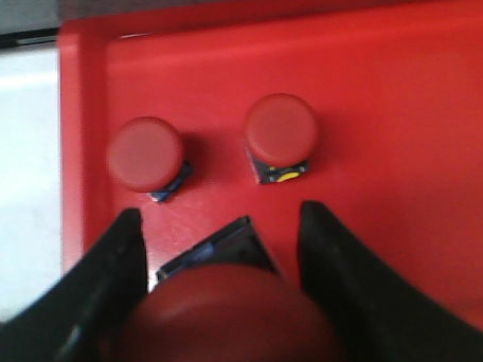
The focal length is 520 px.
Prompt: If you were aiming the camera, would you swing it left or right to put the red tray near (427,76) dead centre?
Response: right

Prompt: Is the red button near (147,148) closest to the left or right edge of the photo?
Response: left

